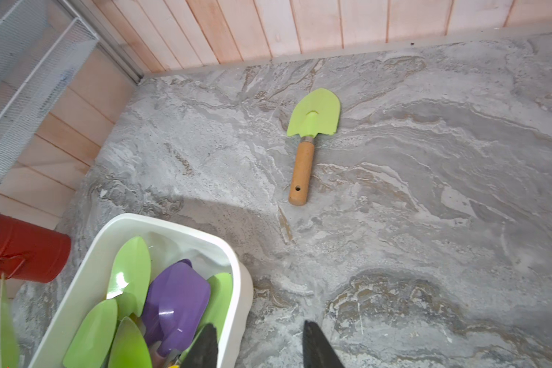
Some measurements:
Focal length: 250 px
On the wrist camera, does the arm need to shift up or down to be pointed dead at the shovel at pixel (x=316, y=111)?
Up
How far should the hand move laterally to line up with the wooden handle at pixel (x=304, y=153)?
Right: 5.2 centimeters
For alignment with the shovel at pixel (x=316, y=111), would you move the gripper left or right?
Right
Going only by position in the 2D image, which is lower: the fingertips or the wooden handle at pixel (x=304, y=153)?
The fingertips
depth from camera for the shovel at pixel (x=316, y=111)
35.4 centimeters
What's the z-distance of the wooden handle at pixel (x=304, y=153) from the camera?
32.0 centimeters
